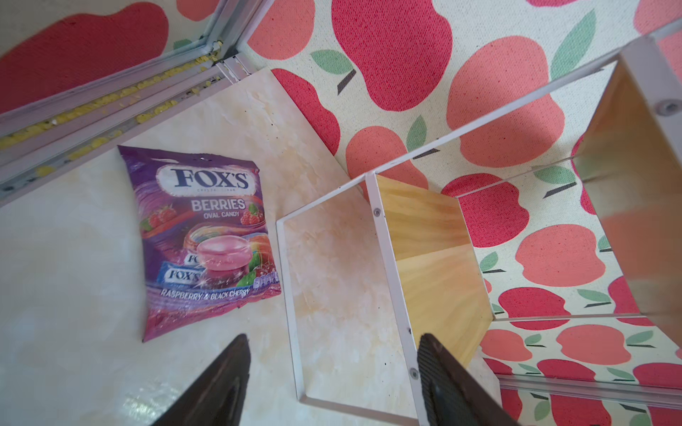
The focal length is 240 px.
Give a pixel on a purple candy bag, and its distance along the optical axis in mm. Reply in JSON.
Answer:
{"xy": [203, 236], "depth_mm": 223}

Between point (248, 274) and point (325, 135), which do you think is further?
point (325, 135)

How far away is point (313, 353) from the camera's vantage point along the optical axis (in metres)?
0.312

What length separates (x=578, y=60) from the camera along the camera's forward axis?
295 mm

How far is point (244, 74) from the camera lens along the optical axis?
14.93 inches

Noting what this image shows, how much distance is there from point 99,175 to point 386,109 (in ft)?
1.205

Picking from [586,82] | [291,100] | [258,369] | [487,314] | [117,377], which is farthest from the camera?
[291,100]

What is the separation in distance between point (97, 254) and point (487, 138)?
493mm

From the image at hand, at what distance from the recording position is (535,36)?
291 mm

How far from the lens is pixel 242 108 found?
1.119 feet

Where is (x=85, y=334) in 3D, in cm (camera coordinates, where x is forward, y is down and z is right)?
(17.4, 8.7, -18.3)

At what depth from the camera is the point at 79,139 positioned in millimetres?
220

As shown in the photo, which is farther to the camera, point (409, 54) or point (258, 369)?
point (409, 54)

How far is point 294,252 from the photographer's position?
33.6cm

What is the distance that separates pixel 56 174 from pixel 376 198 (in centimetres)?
26.1

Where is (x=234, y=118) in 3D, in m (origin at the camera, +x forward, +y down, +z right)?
(0.326, -0.113, -0.138)

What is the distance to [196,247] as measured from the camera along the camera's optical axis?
21.8cm

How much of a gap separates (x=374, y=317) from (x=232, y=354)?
15.19 inches
